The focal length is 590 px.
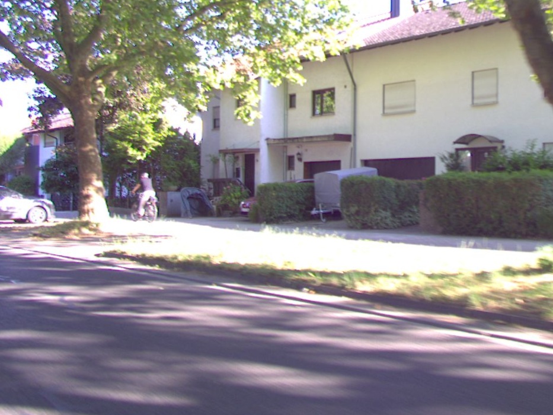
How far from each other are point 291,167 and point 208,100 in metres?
13.4

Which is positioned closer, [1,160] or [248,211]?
[248,211]

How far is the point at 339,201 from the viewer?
72.9 feet

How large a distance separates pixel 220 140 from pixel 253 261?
23.1m

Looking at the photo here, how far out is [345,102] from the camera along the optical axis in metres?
25.9

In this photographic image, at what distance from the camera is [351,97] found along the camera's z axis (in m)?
25.7

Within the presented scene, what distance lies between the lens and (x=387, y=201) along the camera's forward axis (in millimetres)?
18143

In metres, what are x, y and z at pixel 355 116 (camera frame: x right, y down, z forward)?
(3.44, -3.83, 25.43)

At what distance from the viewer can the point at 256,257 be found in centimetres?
1091

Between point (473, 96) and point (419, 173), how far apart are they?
3.84m

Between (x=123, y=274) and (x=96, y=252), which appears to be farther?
(x=96, y=252)

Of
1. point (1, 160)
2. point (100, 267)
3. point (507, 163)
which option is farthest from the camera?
point (1, 160)

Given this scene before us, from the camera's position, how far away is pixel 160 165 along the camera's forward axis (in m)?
28.6

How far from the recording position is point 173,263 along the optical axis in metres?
11.2

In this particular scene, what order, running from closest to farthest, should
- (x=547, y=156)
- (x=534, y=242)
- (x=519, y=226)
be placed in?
(x=534, y=242), (x=519, y=226), (x=547, y=156)

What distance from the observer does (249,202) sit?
2419 centimetres

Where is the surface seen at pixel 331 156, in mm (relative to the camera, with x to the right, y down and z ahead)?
(2507, -2240, 26612)

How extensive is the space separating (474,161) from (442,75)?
11.7 feet

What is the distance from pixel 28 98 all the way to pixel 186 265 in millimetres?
25108

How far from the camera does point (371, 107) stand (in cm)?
2476

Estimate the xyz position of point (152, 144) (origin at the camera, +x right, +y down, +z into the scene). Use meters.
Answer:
(-5.48, -2.81, 28.15)

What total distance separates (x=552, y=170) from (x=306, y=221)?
9.90 metres
